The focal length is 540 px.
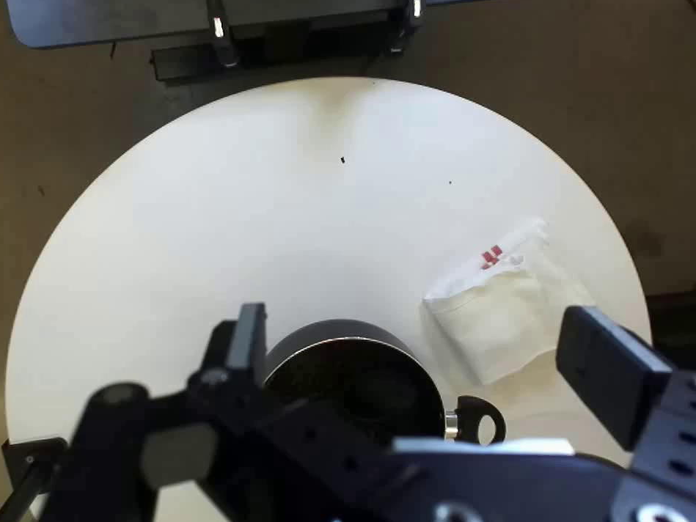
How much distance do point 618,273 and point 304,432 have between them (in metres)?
0.785

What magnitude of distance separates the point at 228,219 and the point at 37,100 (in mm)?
990

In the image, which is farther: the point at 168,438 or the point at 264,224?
the point at 264,224

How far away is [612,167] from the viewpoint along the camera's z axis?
64.03 inches

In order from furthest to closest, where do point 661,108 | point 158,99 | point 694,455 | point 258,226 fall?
point 661,108, point 158,99, point 258,226, point 694,455

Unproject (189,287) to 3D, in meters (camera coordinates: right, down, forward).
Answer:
(-0.209, 0.034, 0.696)

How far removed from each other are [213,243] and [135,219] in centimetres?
10.2

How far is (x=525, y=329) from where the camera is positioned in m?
0.731

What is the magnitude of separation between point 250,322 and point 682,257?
188.2 centimetres

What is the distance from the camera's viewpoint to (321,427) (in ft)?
0.306

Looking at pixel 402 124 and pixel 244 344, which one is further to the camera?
pixel 402 124

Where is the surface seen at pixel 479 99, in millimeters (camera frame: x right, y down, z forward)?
(363, -450, 1531)

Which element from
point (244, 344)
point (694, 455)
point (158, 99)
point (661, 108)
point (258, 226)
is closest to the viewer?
point (694, 455)

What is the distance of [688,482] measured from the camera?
0.087m

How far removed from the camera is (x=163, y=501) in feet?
2.455

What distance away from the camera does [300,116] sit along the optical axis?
67.5 cm

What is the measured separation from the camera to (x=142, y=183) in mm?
661

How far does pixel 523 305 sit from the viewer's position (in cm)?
72.7

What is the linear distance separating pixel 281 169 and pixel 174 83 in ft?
2.805

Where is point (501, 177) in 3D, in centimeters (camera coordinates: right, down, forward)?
(20.1, -11.0, 72.8)

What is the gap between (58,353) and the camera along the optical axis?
686 mm

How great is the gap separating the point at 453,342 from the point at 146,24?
0.536 meters

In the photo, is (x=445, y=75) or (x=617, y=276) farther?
(x=445, y=75)
